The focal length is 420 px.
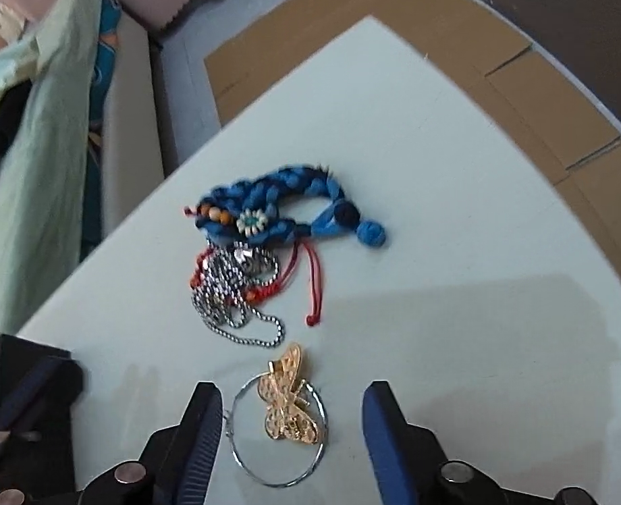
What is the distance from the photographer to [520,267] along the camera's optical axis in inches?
5.31

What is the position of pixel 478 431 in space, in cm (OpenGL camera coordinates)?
(5.8, -5.9, -12.4)

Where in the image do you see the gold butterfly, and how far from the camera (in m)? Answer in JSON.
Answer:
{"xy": [291, 410], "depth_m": 0.159}

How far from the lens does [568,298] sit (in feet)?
0.40

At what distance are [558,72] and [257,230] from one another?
0.71 metres

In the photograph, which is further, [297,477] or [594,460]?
[297,477]

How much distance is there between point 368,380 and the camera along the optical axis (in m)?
0.15

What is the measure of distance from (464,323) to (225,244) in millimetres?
113

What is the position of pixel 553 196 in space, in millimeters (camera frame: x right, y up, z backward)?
(90, 23, -135)

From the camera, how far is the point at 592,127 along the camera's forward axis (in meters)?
0.54

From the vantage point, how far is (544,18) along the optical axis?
1.825ft

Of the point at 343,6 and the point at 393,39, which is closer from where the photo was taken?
the point at 393,39

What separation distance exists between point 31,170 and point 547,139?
2.641 feet

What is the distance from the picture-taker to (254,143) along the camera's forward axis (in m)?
0.23

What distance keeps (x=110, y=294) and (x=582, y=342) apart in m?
0.27

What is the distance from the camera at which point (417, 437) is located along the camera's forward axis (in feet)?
0.28

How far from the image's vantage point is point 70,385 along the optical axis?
0.25m

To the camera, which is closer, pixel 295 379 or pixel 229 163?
pixel 295 379
